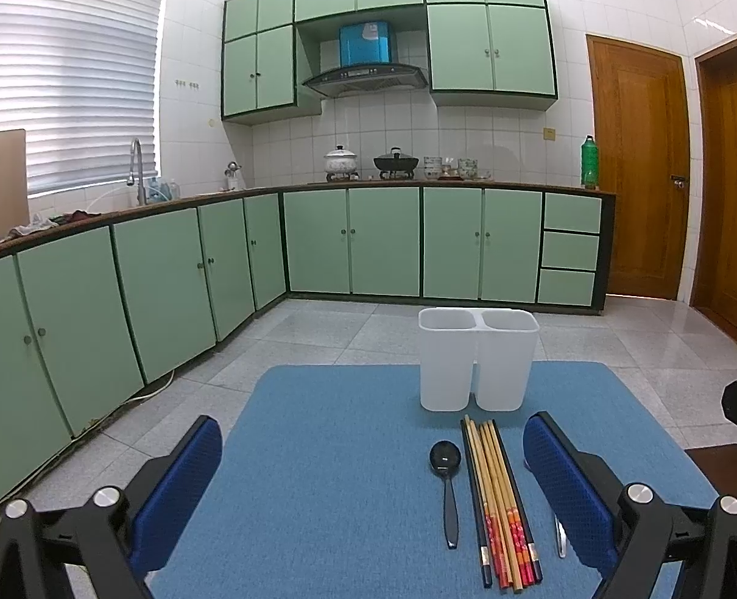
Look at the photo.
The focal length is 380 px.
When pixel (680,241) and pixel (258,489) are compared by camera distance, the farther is pixel (680,241).
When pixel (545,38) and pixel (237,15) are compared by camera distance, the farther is pixel (237,15).
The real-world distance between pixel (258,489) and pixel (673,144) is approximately 3.2m.
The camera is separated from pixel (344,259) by 2.4m.
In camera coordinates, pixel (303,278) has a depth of 2.5m.
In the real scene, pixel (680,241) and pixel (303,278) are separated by 2.9m, point to point.
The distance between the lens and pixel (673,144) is 1.9m.
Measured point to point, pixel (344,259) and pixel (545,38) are 1.9m apart.
